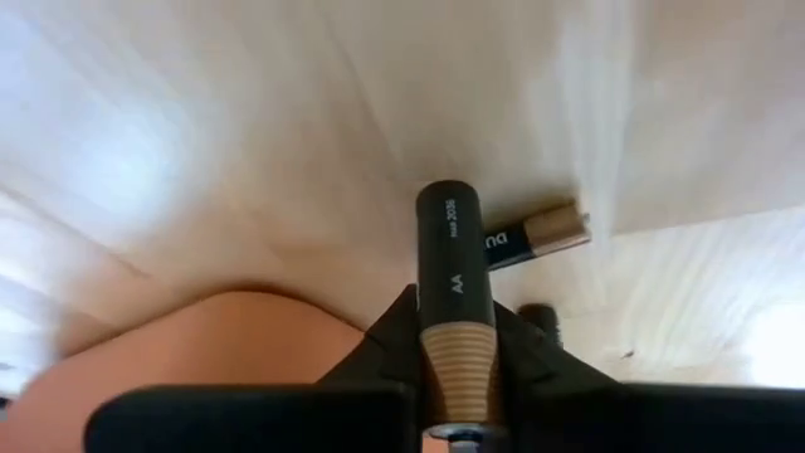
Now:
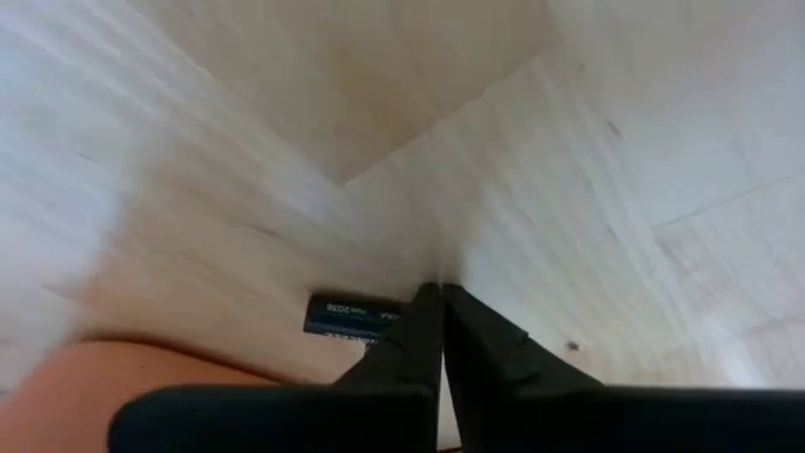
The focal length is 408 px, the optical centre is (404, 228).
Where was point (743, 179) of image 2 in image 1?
out of view
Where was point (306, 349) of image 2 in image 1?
hidden
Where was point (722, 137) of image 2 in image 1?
out of view
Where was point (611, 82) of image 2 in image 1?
out of view
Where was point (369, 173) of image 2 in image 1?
[653, 228]
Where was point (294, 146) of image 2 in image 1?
[631, 202]
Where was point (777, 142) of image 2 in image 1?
out of view
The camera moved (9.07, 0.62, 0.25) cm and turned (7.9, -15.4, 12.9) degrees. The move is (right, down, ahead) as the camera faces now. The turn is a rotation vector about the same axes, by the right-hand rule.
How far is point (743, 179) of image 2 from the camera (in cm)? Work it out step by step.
Same point in image 1: out of view, so can't triangulate
Depth ≈ 7.4 cm
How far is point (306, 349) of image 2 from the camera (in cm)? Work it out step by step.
Same point in image 1: hidden, so can't triangulate
Depth ≈ 12.7 cm
